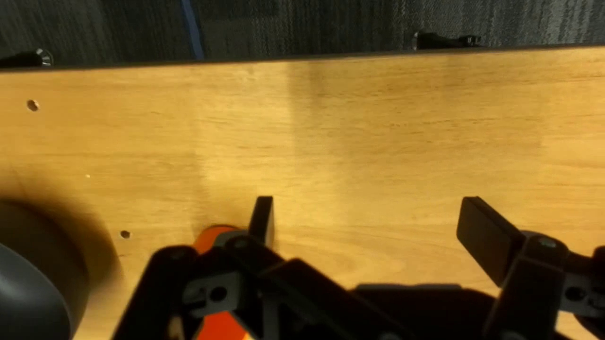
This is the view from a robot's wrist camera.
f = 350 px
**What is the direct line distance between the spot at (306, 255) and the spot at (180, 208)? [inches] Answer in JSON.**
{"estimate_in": 4.9}

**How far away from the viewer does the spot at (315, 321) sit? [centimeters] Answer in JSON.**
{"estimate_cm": 7.8}

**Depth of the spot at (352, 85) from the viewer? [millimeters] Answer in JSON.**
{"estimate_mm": 263}

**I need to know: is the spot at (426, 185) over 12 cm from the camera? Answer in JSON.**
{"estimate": true}

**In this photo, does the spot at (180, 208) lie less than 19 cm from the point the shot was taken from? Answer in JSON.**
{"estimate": false}

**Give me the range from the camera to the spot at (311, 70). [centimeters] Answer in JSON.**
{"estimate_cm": 25.9}

